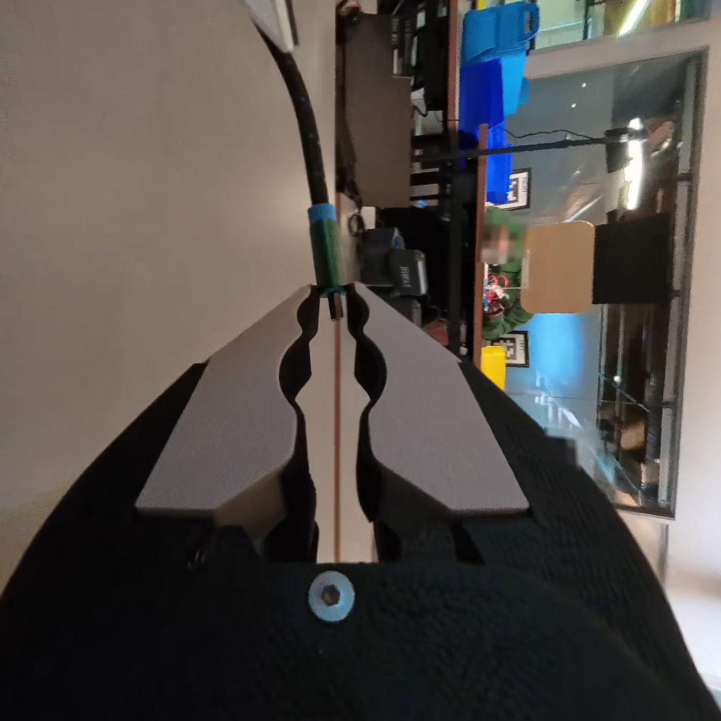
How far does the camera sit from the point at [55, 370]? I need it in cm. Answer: 15.2
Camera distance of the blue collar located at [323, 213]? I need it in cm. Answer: 13.1
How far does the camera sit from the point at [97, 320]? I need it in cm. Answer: 16.7
